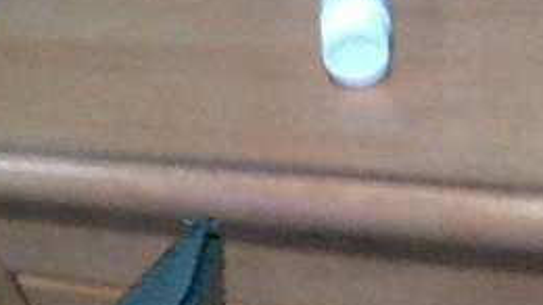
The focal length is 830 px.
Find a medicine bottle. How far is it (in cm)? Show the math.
Location: (356, 19)
Endpoints: (318, 20), (391, 20)
Span in the image = 391 - 318 = 73 px
True span ≈ 2.8 cm
Distance = focal length * true span / span in the image = 830 * 2.8 / 73 = 31.8 cm
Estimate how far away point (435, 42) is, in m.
0.36
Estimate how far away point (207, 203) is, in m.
0.31
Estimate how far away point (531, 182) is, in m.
0.28
